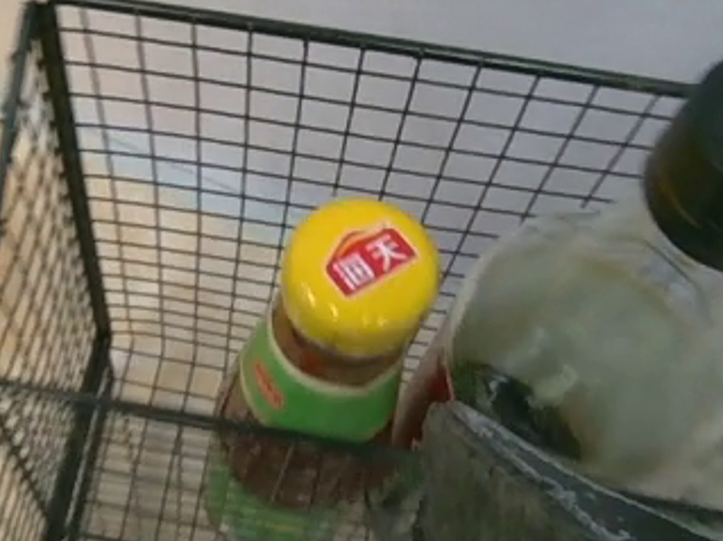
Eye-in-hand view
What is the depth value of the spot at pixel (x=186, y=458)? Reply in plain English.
The distance between the lens and the spot at pixel (x=186, y=458) is 40.8 centimetres.
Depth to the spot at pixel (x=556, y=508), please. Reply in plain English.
From where the picture was taken, the spot at pixel (x=556, y=508) is about 10.5 centimetres away.
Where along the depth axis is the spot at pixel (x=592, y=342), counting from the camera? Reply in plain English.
The distance from the camera to the spot at pixel (x=592, y=342) is 21.4 centimetres.
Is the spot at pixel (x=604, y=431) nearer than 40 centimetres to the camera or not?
Yes.
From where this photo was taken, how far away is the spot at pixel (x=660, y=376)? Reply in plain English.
From where the picture was taken, the spot at pixel (x=660, y=376) is about 21.3 centimetres away.
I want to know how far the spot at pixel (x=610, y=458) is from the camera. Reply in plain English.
The spot at pixel (x=610, y=458) appears at a camera distance of 23.3 centimetres.
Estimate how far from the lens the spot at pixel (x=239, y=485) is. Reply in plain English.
The distance between the lens and the spot at pixel (x=239, y=485) is 29.6 centimetres.
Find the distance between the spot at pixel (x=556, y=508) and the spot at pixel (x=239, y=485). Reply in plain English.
Measured point to point, the spot at pixel (x=556, y=508) and the spot at pixel (x=239, y=485) are 20.3 centimetres apart.
